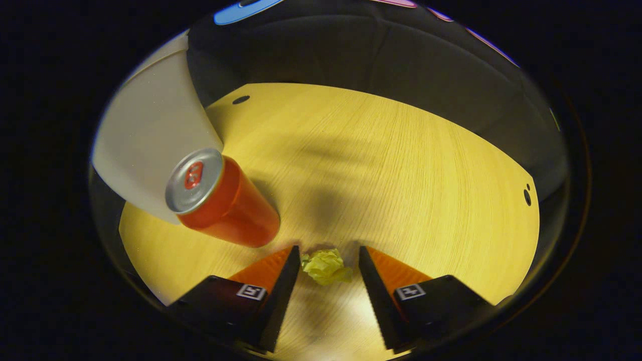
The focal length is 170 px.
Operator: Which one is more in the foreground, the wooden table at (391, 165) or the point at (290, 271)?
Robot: point at (290, 271)
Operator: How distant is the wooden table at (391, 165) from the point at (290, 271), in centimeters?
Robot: 19.6
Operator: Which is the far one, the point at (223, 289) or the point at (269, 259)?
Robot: point at (269, 259)
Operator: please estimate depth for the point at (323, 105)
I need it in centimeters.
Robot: 30.8
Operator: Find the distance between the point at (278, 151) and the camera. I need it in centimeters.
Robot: 23.2
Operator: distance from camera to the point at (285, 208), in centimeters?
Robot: 18.1
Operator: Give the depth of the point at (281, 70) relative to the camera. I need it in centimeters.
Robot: 36.6
